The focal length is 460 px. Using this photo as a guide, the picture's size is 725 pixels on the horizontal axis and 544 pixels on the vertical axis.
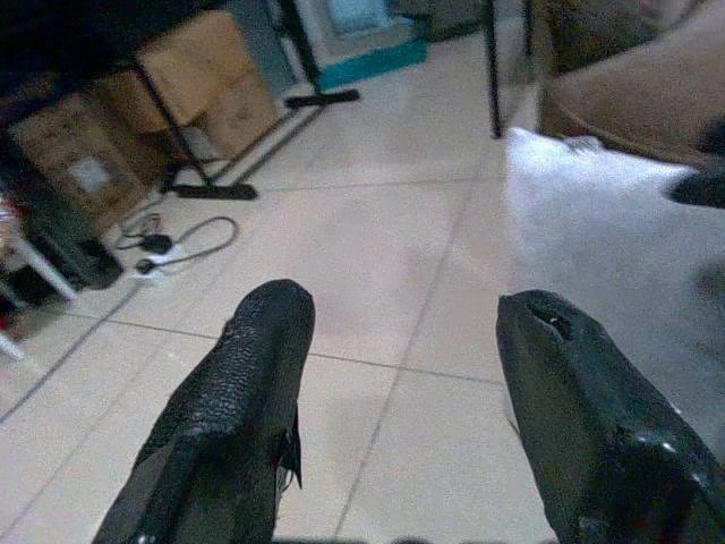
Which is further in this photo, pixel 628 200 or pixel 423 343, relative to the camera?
pixel 423 343

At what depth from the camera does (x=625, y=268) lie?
14.73 inches

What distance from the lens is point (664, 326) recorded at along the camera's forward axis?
14.50 inches

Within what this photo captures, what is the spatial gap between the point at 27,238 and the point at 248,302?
1386 millimetres

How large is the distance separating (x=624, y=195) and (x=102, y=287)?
1.299 meters

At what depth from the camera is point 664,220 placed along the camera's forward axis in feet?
1.139

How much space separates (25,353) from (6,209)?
359mm

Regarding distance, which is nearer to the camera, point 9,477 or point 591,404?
point 591,404

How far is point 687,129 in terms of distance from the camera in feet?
1.388

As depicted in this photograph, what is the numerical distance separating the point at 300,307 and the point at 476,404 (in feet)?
2.195

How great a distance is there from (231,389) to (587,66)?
0.629 meters

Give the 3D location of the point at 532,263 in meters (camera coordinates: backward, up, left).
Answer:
(-0.442, 0.009, -0.158)

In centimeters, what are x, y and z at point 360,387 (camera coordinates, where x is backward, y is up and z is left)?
(-79.4, -19.5, 1.2)

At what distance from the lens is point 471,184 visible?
1.122 m

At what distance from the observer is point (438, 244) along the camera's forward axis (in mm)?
993

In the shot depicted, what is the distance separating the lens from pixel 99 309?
1.197m

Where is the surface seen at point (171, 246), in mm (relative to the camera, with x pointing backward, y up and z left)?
(-1236, 71, 526)

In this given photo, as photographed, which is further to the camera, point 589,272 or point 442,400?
point 442,400

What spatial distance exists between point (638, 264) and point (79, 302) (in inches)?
52.78

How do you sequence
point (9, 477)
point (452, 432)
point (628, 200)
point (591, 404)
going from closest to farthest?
point (591, 404) → point (628, 200) → point (452, 432) → point (9, 477)

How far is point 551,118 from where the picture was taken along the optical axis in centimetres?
56.9

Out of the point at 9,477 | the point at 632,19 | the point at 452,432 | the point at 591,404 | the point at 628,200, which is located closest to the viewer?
the point at 591,404

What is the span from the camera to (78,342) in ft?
3.667
